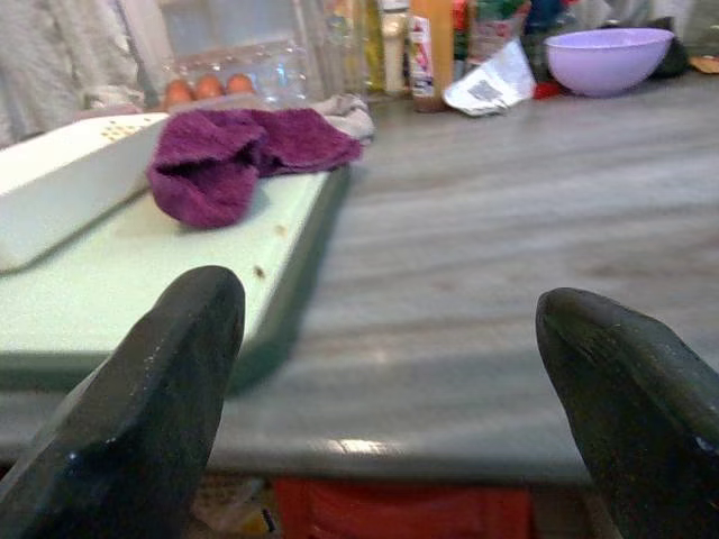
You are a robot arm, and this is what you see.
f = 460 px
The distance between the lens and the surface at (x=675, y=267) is 25.1 cm.
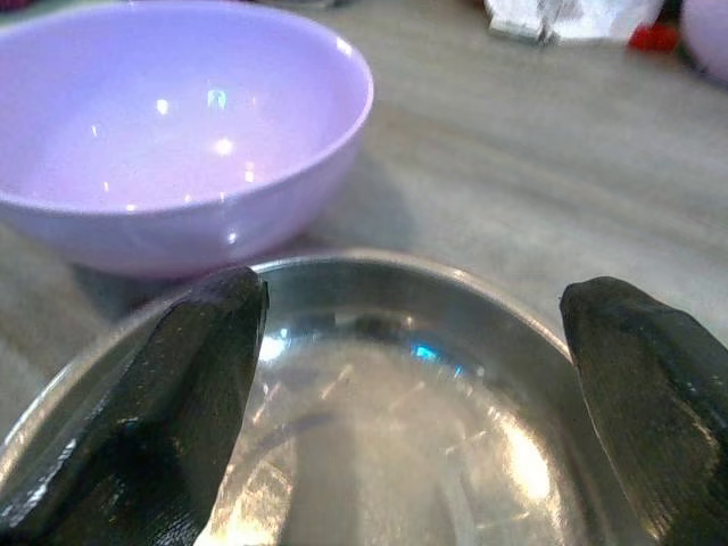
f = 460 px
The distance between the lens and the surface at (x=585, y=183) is 24.3 cm.
